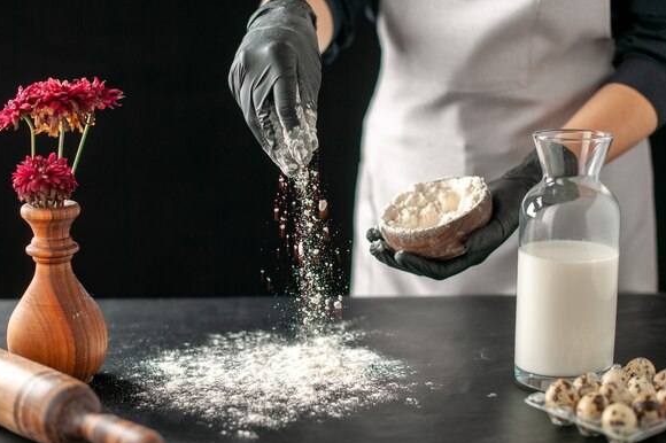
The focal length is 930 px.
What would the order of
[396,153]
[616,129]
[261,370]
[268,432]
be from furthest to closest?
[396,153], [616,129], [261,370], [268,432]

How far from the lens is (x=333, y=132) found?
8.42ft

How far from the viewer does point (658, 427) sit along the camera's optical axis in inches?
40.0

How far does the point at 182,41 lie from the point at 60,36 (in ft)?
1.05

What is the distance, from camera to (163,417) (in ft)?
3.68

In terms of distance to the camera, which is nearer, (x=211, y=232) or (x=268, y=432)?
(x=268, y=432)

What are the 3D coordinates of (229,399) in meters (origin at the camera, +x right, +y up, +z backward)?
(-0.13, -0.23, -1.17)

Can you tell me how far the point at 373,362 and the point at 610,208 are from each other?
15.6 inches

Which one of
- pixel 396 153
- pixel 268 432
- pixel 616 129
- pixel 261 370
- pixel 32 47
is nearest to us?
pixel 268 432

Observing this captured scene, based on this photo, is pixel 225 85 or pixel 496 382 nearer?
pixel 496 382

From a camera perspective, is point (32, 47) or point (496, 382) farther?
point (32, 47)

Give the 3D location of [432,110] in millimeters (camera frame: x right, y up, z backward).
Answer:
(201, 224, -1876)

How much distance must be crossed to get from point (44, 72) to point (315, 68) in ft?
4.15

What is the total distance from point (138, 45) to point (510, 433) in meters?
1.75

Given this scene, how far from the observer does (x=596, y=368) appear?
1.17m

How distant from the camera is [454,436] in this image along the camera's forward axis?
3.48ft

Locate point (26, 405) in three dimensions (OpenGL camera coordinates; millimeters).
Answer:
(-334, -201, -1014)

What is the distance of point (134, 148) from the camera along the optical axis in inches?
100

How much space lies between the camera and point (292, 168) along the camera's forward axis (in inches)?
54.7

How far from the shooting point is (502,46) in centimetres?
180

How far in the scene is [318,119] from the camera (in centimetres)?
253

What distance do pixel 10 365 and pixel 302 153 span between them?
0.51 m

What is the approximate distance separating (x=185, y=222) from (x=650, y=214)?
1.26 m
